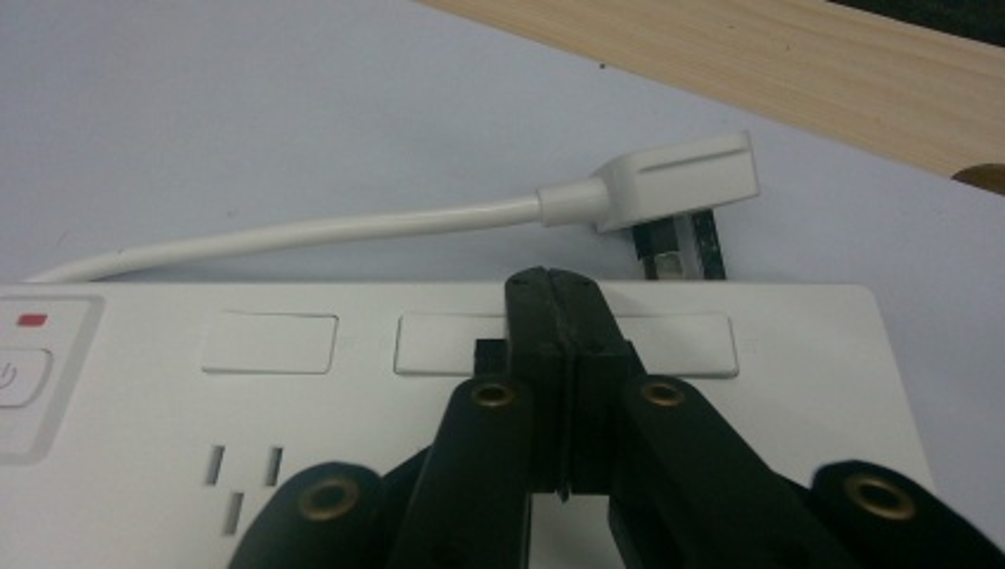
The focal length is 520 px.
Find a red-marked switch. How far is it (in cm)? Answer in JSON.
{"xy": [27, 356], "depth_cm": 11.6}
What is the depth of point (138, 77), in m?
0.193
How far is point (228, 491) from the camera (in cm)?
10.3
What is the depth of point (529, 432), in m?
0.066
